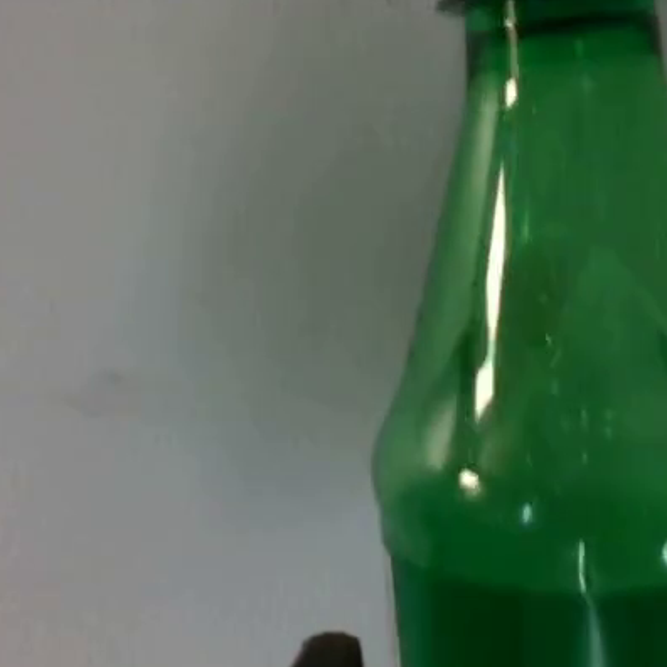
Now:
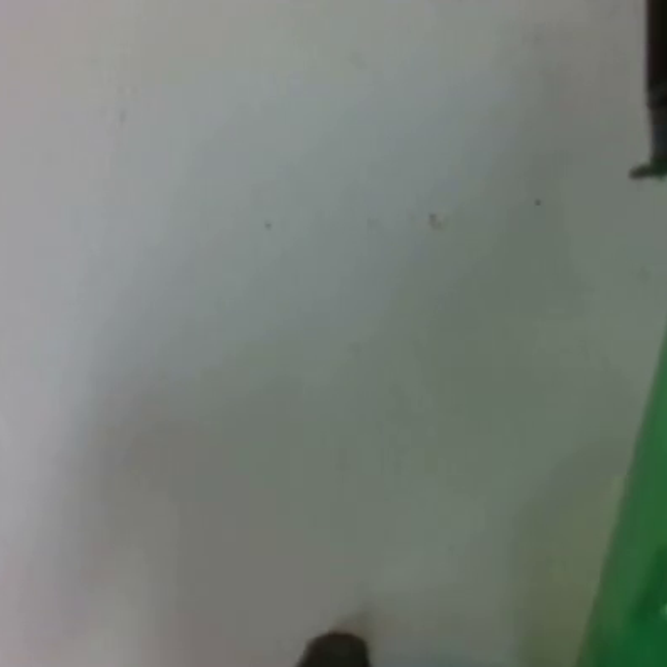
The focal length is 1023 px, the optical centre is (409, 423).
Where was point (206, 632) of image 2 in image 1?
[228, 339]
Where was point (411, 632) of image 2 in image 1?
[371, 341]
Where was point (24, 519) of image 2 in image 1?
[103, 255]
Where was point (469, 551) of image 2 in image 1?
[410, 282]
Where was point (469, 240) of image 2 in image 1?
[402, 49]
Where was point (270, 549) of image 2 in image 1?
[270, 279]
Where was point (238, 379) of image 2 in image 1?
[244, 154]
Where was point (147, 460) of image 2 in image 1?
[184, 213]
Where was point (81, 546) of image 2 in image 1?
[142, 275]
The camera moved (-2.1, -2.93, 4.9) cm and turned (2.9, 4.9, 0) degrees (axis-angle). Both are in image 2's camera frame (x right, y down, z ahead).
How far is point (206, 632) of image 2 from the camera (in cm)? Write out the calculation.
In image 1: (228, 339)
Lens distortion: small
With the camera's turn undone = (228, 339) rotated by (-2.9, -4.9, 0) degrees = (137, 390)
Parallax in y = 390 − 632 = -242 px
Pixels from centre = 390 − 423 = -33 px
Depth = (focal length × move down − pixels from centre × move ahead) ÷ parallax = (1023 × (-2.93) − (-33) × 4.9) ÷ (-242) = (-2997.39 − (-161.7)) ÷ (-242) = -2835.69 ÷ (-242) = 11.7 cm
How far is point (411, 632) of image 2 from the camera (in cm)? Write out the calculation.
In image 1: (371, 341)
Lens distortion: small
With the camera's turn undone = (371, 341) rotated by (-2.9, -4.9, 0) degrees = (283, 393)
Parallax in y = 393 − 632 = -239 px
Pixels from centre = 393 − 423 = -30 px
Depth = (focal length × move down − pixels from centre × move ahead) ÷ parallax = (1023 × (-2.93) − (-30) × 4.9) ÷ (-239) = (-2997.39 − (-147)) ÷ (-239) = -2850.39 ÷ (-239) = 11.9 cm
